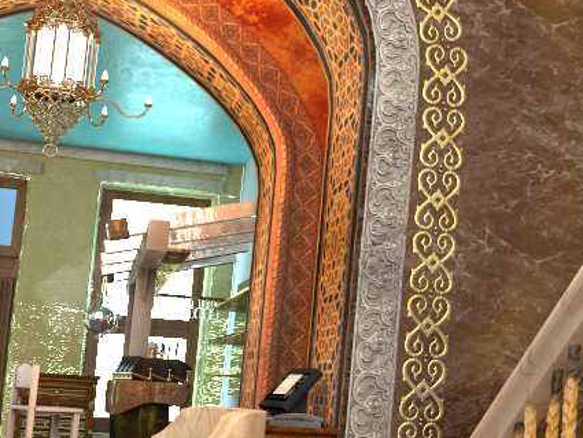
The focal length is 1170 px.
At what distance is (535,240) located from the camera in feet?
21.0

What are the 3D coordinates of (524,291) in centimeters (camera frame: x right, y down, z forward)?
(130, 40, 635)

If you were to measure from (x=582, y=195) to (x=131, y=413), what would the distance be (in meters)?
5.36

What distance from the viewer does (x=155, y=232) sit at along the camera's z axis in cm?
1013

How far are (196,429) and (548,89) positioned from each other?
4.17 meters

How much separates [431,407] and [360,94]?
179 centimetres

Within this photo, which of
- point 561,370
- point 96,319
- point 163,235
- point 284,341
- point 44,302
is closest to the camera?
point 561,370

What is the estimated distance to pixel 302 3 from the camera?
7247 mm

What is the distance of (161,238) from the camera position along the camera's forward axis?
33.2 ft

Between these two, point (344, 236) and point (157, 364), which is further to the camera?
point (157, 364)

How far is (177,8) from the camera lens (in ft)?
31.0

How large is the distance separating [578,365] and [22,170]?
13375mm

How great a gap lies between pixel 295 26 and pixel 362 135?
11.5 feet

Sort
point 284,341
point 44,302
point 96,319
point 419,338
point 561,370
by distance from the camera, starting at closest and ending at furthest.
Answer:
1. point 561,370
2. point 419,338
3. point 284,341
4. point 96,319
5. point 44,302

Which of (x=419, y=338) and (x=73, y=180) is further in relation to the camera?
(x=73, y=180)

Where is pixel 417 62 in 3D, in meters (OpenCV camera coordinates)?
(0.67, -0.84, 6.30)

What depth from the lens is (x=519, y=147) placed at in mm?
6455

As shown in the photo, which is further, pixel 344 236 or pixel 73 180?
pixel 73 180

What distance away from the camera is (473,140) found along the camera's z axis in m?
6.42

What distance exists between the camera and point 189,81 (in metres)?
12.9

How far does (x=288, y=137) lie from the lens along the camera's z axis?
947 centimetres

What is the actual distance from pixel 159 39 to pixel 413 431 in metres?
5.15

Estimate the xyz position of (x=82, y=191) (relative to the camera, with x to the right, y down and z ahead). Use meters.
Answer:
(-2.87, -0.36, 16.99)
